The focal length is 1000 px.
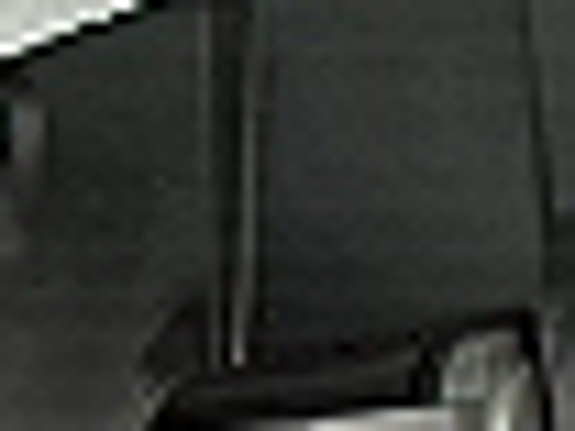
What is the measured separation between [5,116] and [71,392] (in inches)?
7.10

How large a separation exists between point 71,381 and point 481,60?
0.986 feet

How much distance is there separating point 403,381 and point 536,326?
0.096 m

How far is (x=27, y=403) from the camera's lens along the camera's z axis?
616 millimetres

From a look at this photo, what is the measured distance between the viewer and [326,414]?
0.361 m

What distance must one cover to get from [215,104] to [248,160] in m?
0.037

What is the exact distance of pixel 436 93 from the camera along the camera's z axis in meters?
0.514

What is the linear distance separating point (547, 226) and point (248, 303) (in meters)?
0.185

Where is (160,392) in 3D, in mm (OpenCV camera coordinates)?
(-70, 98, 564)

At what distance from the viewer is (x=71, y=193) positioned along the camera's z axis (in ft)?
2.038

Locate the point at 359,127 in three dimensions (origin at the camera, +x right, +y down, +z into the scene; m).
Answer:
(0.040, -0.048, 0.544)

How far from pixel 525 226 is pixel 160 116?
0.768ft

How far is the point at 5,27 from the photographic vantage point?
40.68 inches

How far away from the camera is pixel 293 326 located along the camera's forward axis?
1.803 feet

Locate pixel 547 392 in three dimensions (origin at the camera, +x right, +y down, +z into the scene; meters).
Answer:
(0.111, 0.076, 0.420)

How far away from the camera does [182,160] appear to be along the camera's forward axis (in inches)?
22.96

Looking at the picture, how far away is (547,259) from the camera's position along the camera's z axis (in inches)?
17.52

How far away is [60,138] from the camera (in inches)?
24.94
